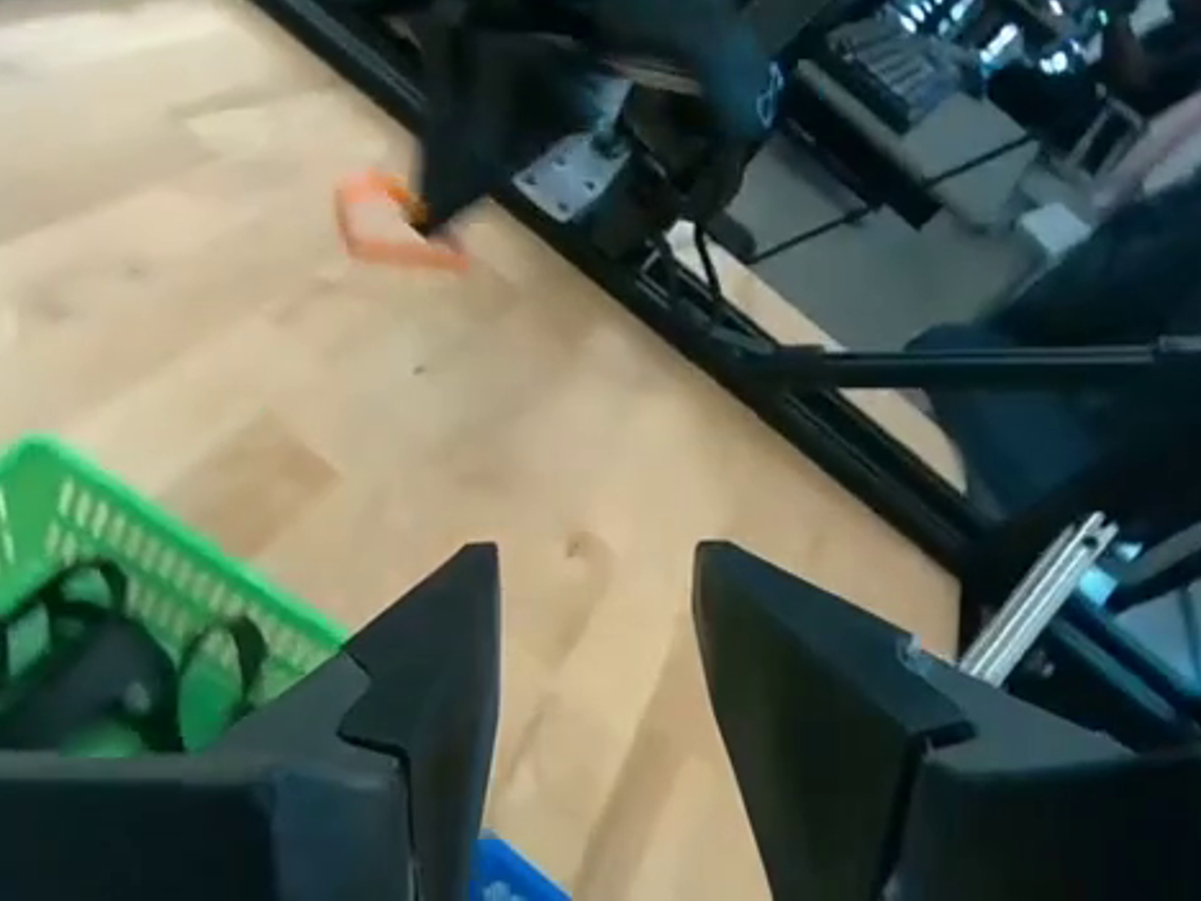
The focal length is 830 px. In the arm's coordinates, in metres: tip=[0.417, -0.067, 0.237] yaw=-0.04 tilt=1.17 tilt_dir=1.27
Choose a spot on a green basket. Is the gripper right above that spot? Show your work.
Green basket: pixel (39, 512)
Spot straight below the gripper: below the image
Gap right in the image ≈ -0.084 m
Gap up in the image ≈ 0.115 m
Image right, in the arm's axes = (cos(yaw), sin(yaw)) = (cos(-0.04), sin(-0.04)) = (0.999, -0.040)
Image up, in the arm's axes = (-sin(yaw), cos(yaw)) = (0.040, 0.999)
Move = gap right * image right + gap up * image up = -0.084 * (0.999, -0.040) + 0.115 * (0.040, 0.999) = (-0.079, 0.118) m
Goal = tip + move = (0.417, -0.067) + (-0.079, 0.118) = (0.338, 0.051) m
Length of the move = sqrt((-0.079)^2 + 0.118^2) = 0.142 m
Lined up (within 0.02 m)? 0.142 >= 0.02, so no
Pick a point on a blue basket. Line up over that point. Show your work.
Blue basket: pixel (501, 861)
Spot straight below the gripper: below the image
Gap right in the image ≈ 0.087 m
Gap up in the image ≈ 0.024 m
Image right, in the arm's axes = (cos(yaw), sin(yaw)) = (cos(-0.04), sin(-0.04)) = (0.999, -0.040)
Image up, in the arm's axes = (-sin(yaw), cos(yaw)) = (0.040, 0.999)
Move = gap right * image right + gap up * image up = 0.087 * (0.999, -0.040) + 0.024 * (0.040, 0.999) = (0.088, 0.020) m
Goal = tip + move = (0.417, -0.067) + (0.088, 0.020) = (0.505, -0.047) m
Length of the move = sqrt(0.088^2 + 0.020^2) = 0.090 m
Lined up already (within 0.02 m)? 0.090 >= 0.02, so no
